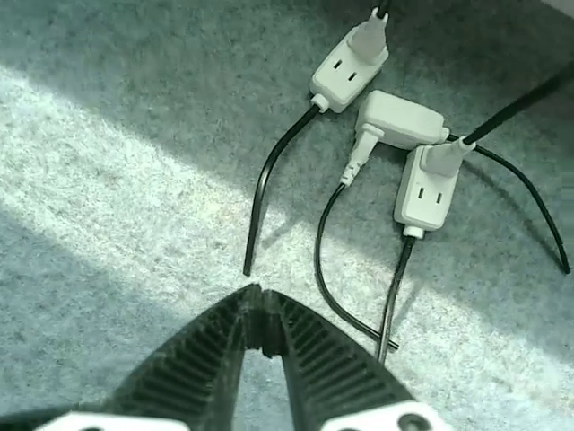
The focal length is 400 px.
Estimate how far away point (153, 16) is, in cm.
25.8
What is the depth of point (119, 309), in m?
0.240
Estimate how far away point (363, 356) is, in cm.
9.3
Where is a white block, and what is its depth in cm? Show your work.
Pixel: (400, 118)
Edge pixels: (359, 109), (445, 138)
Size in the image = √((445 - 359)² + (138 - 109)²) = 91 px
Real size ≈ 5.7 cm
Distance = focal length · real size / size in the image = 400 · 5.7 / 91 = 25.1 cm
